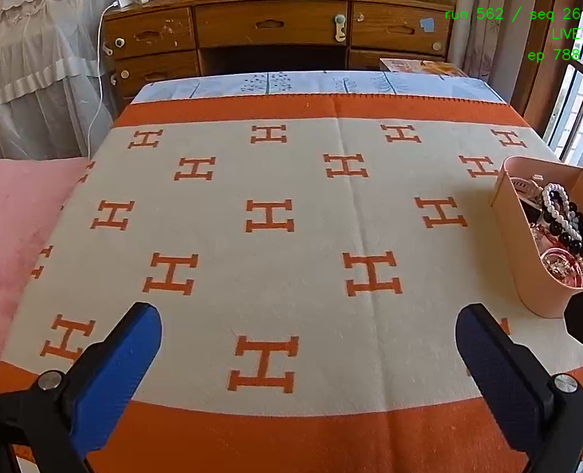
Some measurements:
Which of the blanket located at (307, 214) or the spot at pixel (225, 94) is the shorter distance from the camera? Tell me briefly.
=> The blanket located at (307, 214), by the look of it.
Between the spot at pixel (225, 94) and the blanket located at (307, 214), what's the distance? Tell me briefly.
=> About 30 cm.
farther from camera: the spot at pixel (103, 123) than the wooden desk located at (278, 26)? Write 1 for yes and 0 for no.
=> 1
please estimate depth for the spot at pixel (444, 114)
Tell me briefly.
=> About 47 cm.
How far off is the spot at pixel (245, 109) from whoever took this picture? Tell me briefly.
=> I'd say 49 cm.
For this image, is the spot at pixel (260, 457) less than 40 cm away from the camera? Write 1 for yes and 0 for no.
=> 1
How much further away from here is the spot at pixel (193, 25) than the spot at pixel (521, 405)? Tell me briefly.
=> The gap is 90 cm.
